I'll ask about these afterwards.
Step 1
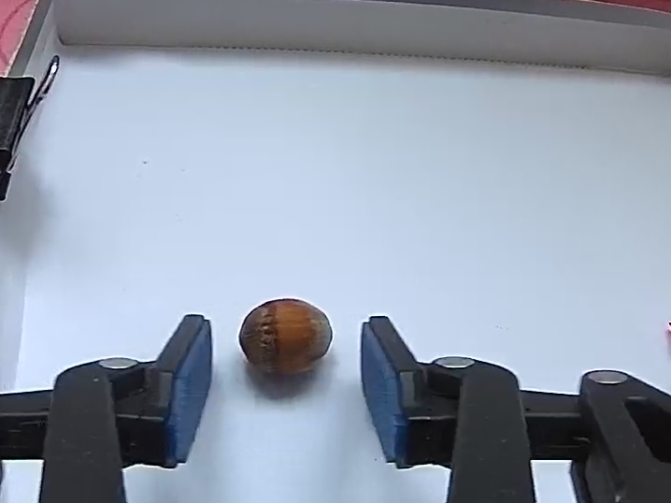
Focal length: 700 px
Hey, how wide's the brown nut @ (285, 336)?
2.3 centimeters

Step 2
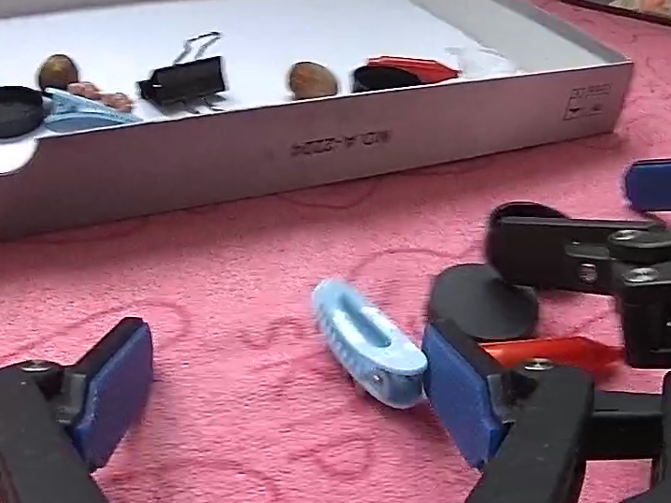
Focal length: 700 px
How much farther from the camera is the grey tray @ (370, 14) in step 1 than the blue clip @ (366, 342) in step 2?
11.8 centimeters

